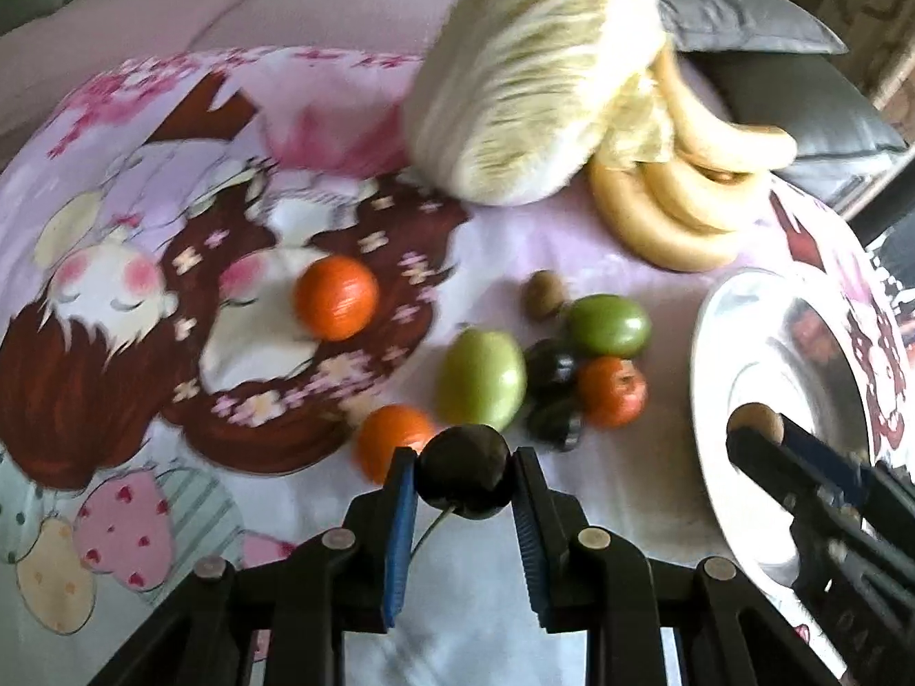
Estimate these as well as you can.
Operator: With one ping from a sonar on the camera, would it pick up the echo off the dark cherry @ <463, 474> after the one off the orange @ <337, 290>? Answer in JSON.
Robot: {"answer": "no"}
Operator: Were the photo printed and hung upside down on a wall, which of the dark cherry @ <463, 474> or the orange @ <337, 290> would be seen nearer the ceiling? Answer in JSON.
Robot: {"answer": "the dark cherry"}
